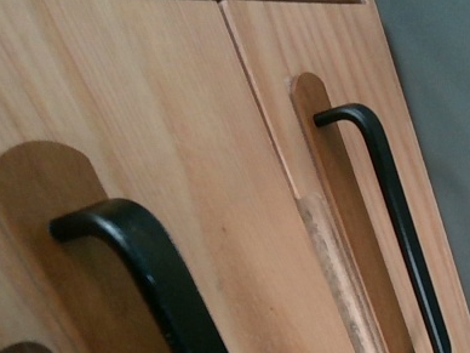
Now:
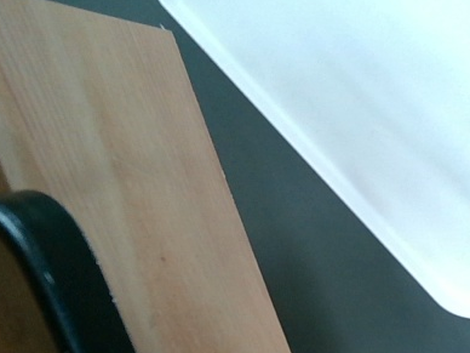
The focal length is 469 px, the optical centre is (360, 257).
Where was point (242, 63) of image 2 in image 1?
out of view
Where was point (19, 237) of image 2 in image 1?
moved
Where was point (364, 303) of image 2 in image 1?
out of view
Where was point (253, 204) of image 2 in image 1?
out of view
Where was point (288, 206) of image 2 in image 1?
out of view
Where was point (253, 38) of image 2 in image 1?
out of view
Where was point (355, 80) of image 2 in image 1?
out of view
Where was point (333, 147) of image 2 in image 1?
out of view
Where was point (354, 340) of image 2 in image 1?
out of view
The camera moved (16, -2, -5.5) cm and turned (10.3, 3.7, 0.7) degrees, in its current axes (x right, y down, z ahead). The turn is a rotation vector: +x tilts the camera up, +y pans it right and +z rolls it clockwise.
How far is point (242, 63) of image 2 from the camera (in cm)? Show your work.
Same point in image 1: out of view, so can't triangulate
Depth ≈ 36.1 cm
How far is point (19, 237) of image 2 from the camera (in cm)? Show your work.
Same point in image 1: it moved, so can't triangulate
Depth ≈ 9.4 cm
